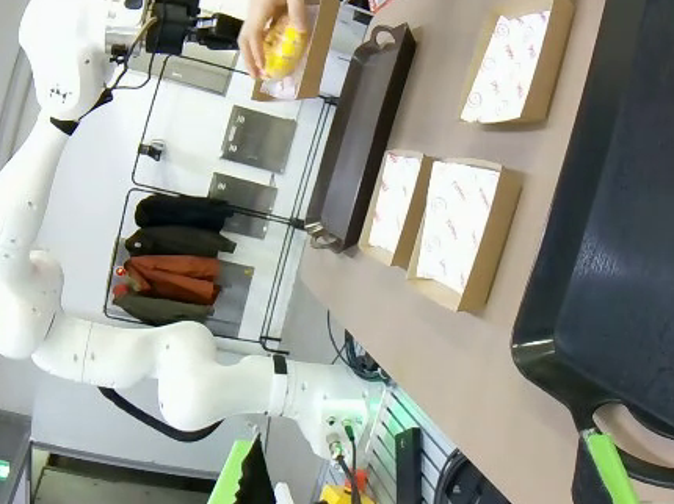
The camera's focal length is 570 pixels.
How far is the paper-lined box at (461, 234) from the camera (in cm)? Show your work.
True span ≈ 15.2 cm
Edge pixels: (444, 306), (480, 161)
Span in pixels = sqrt((480 - 444)^2 + (306 - 161)^2) = 149 px
Distance from the camera = focal length * true span / span in pixels = 570 * 15.2 / 149 = 58.1 cm
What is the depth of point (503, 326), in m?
0.506
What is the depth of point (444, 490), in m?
0.773
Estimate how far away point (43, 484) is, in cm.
408.8
